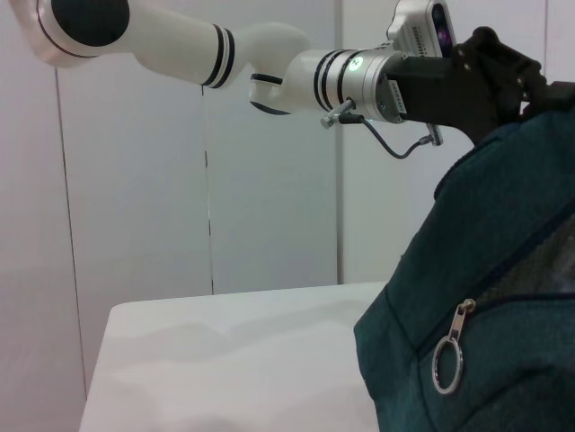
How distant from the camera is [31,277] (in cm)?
142.2

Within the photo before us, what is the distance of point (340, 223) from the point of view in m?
1.52

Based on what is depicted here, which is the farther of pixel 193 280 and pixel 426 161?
pixel 193 280

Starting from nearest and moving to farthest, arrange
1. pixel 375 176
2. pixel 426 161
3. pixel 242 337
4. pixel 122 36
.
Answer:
pixel 122 36 < pixel 242 337 < pixel 426 161 < pixel 375 176

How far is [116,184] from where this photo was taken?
1.43 metres

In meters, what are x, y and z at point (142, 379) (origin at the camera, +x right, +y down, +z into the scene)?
(-0.147, 0.157, 0.534)

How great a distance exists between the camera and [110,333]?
0.65 meters

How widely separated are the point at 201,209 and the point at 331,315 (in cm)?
81.4

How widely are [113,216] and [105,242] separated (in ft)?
0.24

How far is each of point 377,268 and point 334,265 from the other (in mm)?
290

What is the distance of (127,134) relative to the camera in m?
1.41

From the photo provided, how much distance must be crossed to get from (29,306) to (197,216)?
1.605 feet

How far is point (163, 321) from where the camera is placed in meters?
0.69

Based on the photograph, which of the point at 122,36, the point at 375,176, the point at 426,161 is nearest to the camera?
the point at 122,36

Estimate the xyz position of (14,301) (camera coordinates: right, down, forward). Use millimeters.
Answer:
(-722, 216, 1422)

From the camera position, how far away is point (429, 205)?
40.70 inches

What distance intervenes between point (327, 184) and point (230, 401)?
1.06 meters

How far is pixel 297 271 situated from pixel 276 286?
0.08 m

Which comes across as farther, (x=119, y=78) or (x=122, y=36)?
(x=119, y=78)

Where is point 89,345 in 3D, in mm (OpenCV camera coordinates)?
(-551, 344, 1481)

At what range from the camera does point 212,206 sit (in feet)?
4.86

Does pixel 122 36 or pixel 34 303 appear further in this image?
pixel 34 303

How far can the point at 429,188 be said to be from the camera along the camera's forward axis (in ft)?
3.37
